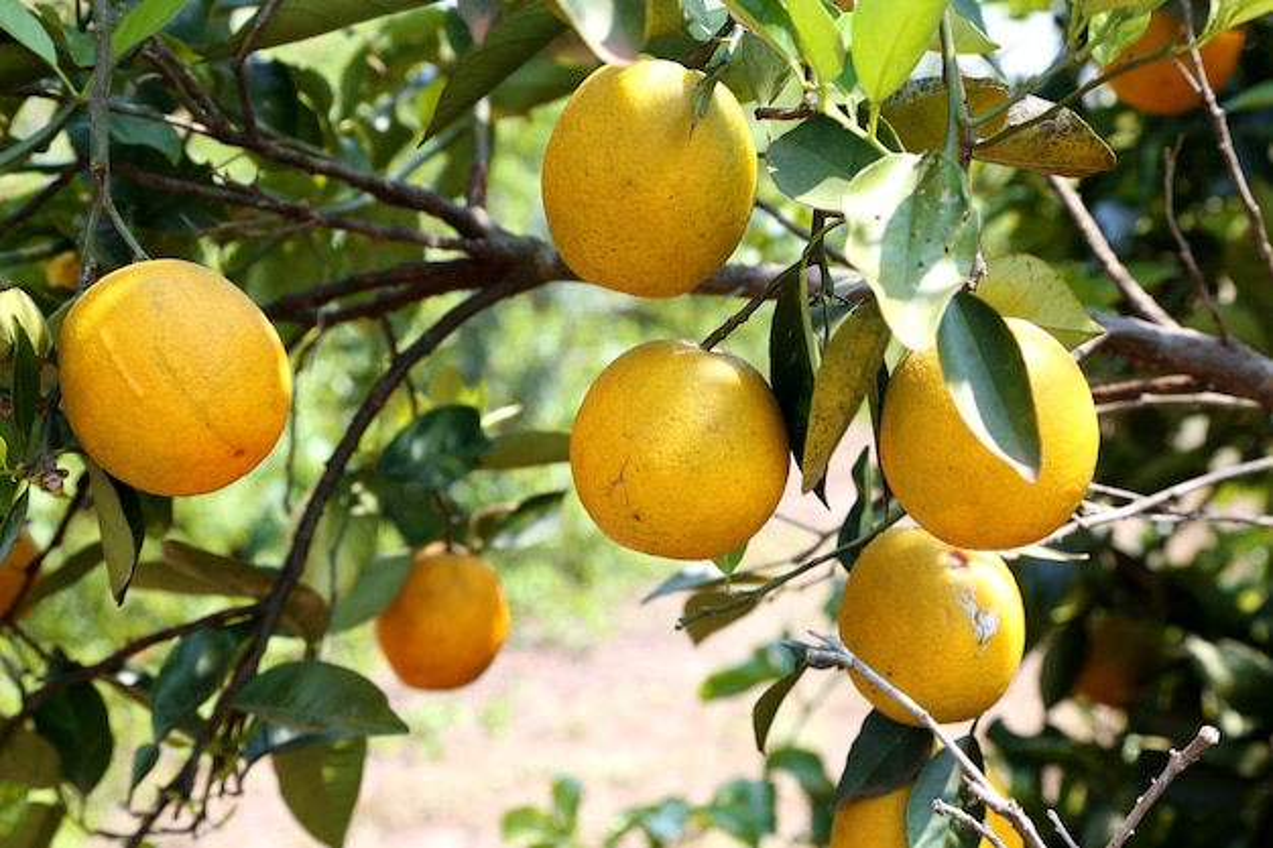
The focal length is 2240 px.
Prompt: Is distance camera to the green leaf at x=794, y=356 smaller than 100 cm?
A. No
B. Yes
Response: B

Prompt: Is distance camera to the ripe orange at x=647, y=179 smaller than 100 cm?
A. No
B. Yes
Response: B

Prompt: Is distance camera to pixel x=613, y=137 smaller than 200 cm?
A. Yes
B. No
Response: A

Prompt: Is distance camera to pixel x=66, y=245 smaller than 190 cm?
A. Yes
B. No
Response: A

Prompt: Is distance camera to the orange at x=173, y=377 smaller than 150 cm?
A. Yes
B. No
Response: A

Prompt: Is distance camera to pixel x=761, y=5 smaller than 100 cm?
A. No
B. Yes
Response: B

